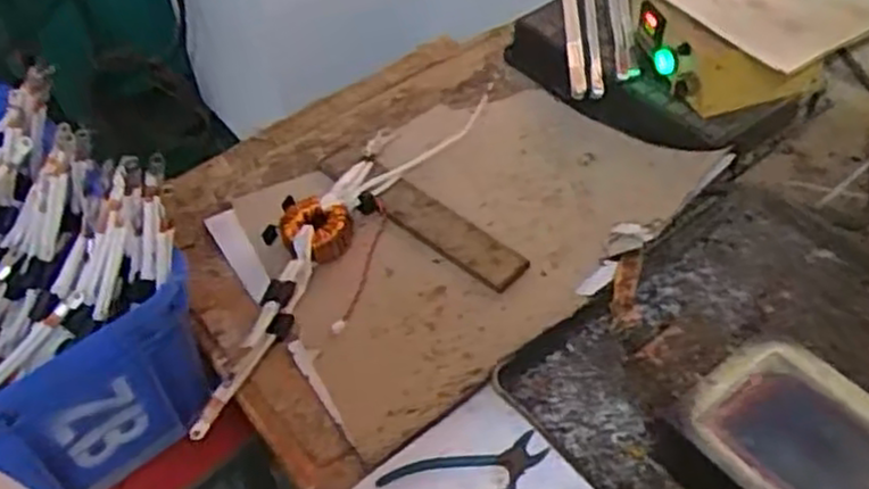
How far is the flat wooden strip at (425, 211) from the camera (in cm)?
93.9
